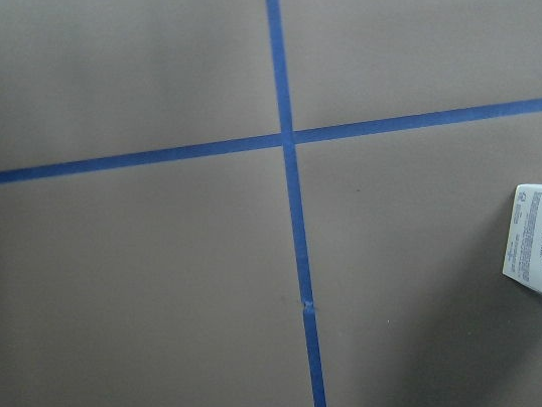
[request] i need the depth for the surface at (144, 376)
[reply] Roughly 37.1 cm.
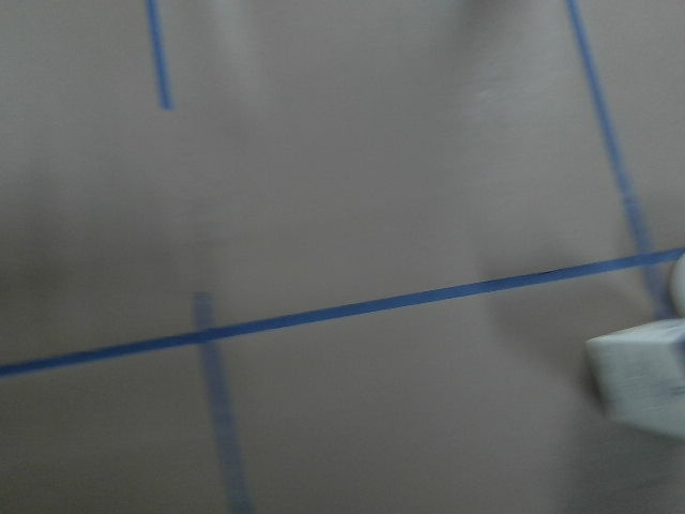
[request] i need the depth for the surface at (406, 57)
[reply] Roughly 46.0 cm.
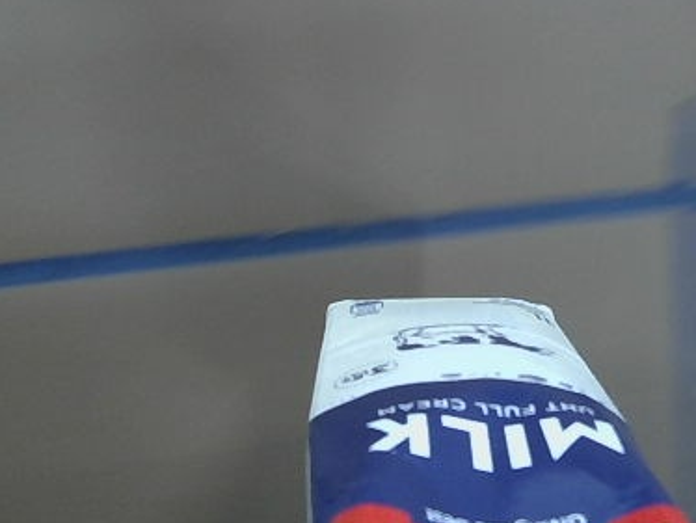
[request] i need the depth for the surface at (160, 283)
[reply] Roughly 32.9 cm.
